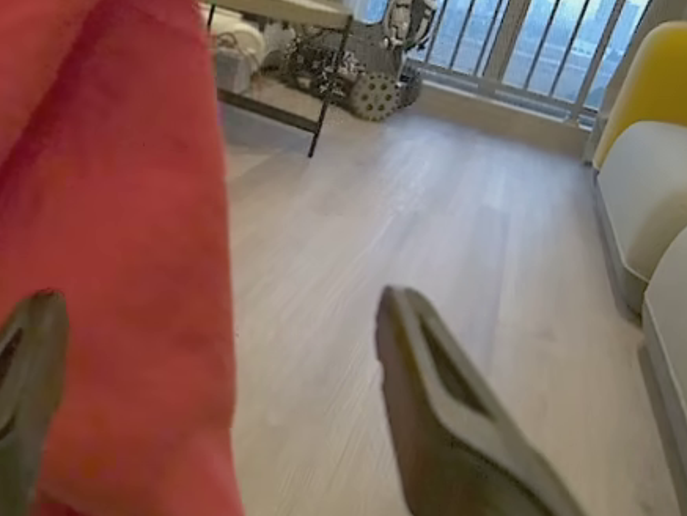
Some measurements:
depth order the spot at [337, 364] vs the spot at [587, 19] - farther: the spot at [587, 19]
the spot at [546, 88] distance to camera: 3.84 m
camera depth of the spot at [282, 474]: 1.03 m
